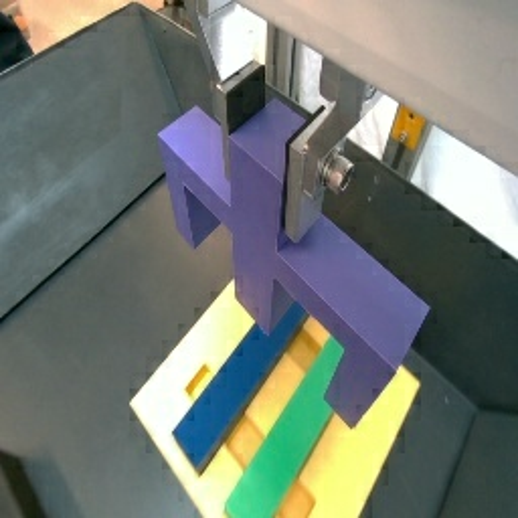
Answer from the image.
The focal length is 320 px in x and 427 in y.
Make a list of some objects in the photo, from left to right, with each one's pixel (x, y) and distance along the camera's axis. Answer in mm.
blue bar: [207, 423]; 308 mm
green bar: [286, 450]; 300 mm
yellow board: [338, 476]; 312 mm

